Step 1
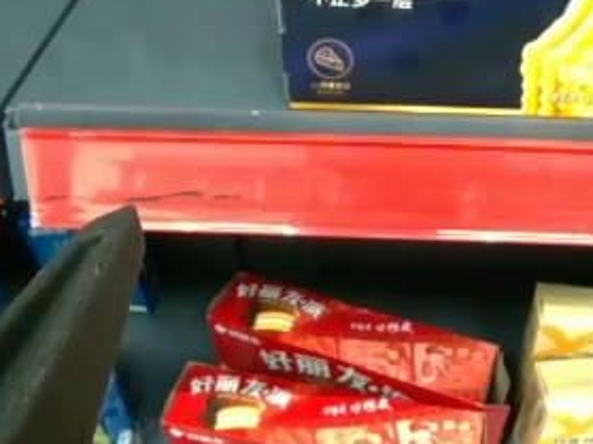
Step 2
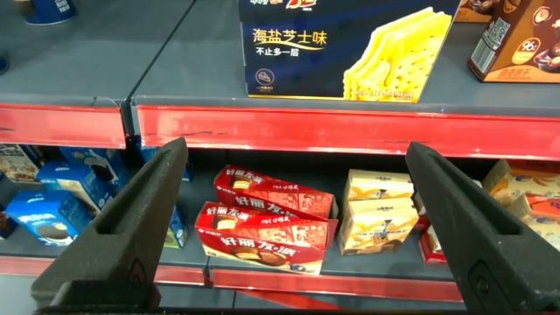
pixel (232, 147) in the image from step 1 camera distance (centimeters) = 28
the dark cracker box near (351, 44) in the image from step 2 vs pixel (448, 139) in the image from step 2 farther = pixel (448, 139) in the image from step 2
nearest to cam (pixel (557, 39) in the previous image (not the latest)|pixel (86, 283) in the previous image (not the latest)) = pixel (86, 283) in the previous image (not the latest)
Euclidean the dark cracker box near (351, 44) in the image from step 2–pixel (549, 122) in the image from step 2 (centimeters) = 20
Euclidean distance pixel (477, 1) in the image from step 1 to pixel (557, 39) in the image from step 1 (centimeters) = 3
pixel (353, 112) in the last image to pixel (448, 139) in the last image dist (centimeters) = 10
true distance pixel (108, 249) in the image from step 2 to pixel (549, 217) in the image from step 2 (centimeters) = 65
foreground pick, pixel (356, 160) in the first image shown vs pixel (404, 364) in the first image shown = pixel (356, 160) in the first image shown
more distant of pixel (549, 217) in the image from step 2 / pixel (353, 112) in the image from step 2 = pixel (549, 217) in the image from step 2
